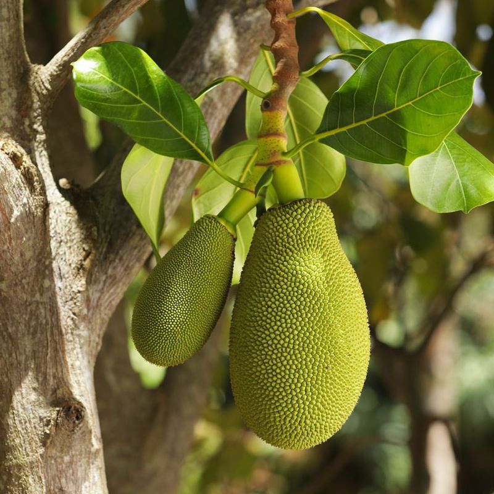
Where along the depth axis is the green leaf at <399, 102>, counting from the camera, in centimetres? 88.4 centimeters
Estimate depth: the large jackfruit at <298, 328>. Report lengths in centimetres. 87.6 centimeters
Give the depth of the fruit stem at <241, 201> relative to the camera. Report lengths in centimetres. 97.9 centimeters
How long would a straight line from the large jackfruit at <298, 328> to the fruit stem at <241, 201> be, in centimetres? 16.0 centimeters
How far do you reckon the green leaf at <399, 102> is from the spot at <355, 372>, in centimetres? 23.5 centimeters
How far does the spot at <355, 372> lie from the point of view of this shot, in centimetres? 89.1 centimeters
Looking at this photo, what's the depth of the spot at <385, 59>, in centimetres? 87.7 centimeters
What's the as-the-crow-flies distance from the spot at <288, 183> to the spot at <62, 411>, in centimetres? 29.2 centimeters
